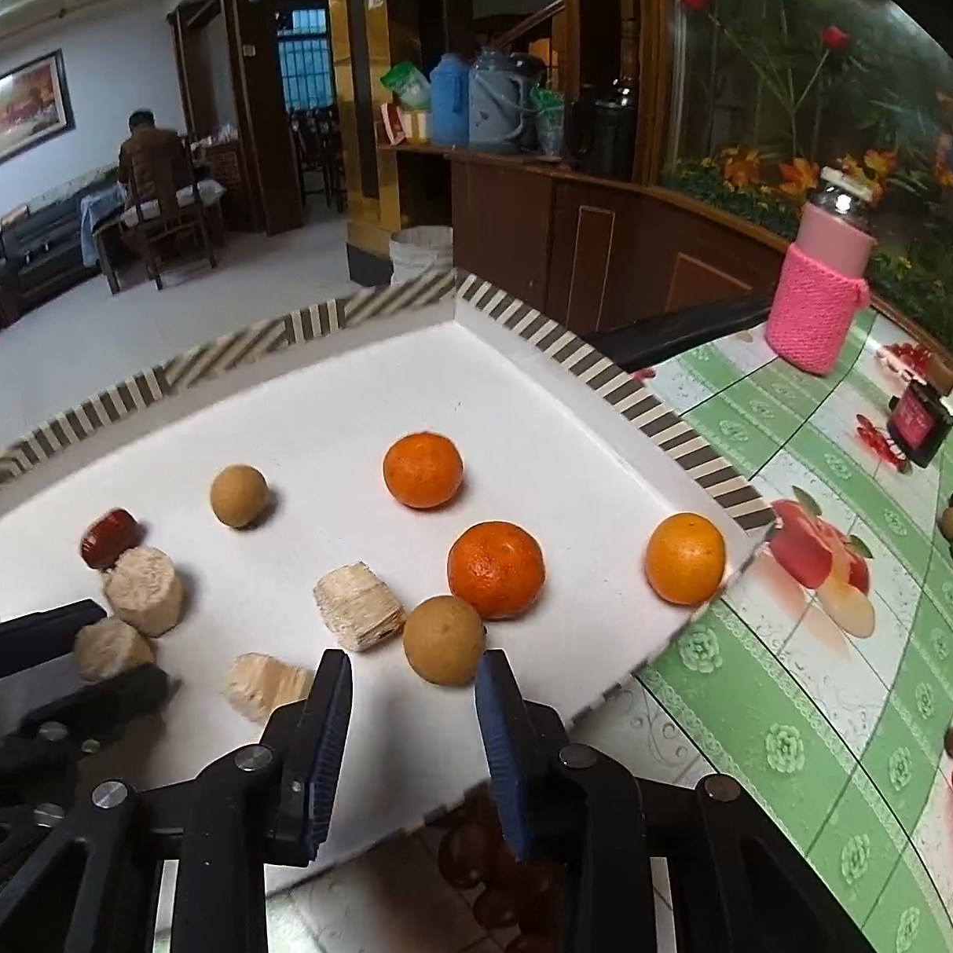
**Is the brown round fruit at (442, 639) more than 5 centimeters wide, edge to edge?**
No

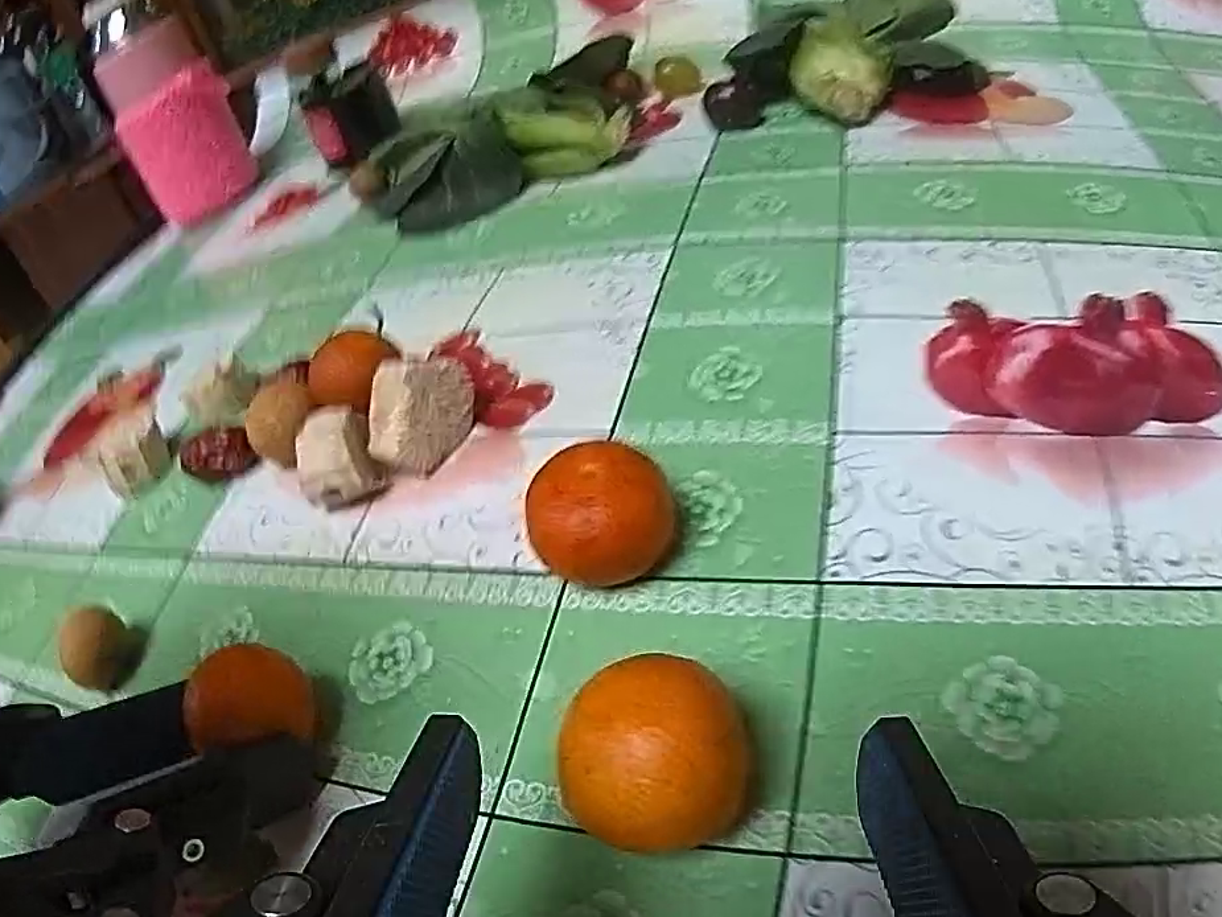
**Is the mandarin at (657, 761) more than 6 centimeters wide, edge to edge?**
No

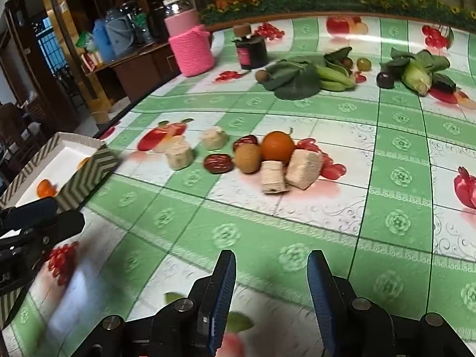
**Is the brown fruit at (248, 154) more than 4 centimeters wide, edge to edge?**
No

